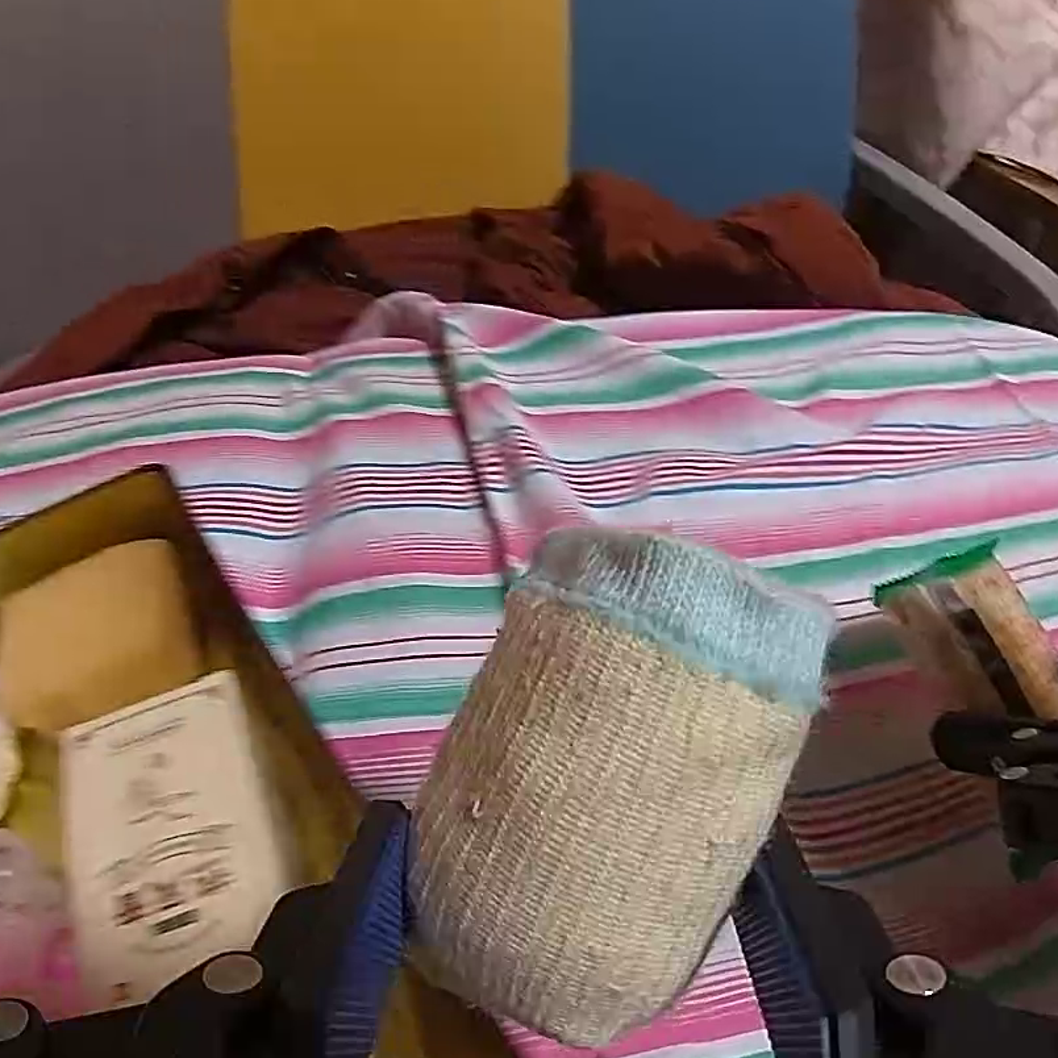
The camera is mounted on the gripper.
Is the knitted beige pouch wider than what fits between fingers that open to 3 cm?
yep
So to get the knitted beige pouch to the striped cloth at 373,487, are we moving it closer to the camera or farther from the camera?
farther
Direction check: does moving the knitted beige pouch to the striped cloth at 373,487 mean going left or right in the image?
left
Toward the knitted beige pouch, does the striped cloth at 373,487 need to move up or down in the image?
down
